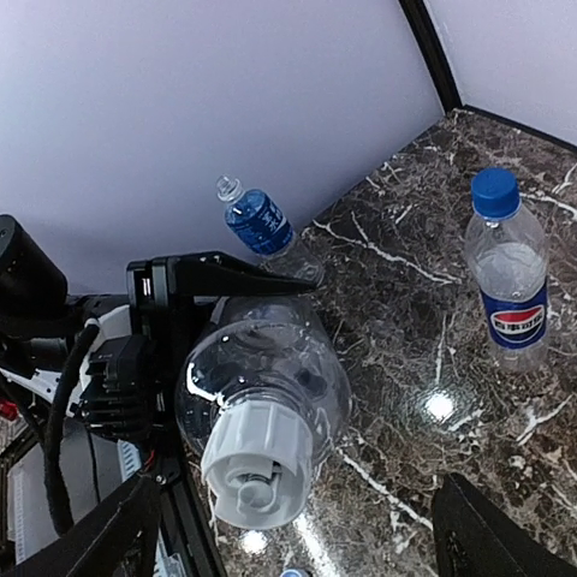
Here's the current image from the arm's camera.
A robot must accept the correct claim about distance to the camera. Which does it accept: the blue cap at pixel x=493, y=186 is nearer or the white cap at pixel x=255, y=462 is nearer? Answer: the white cap is nearer
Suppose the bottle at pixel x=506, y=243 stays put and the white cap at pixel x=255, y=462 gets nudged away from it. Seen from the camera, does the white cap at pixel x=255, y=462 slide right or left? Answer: left
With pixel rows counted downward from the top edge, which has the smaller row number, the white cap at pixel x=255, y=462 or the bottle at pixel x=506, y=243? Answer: the bottle
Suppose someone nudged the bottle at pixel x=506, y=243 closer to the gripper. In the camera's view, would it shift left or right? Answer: left
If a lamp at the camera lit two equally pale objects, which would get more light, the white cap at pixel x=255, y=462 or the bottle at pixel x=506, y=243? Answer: the white cap
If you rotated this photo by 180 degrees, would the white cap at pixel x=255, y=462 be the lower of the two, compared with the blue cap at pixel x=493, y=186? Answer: no
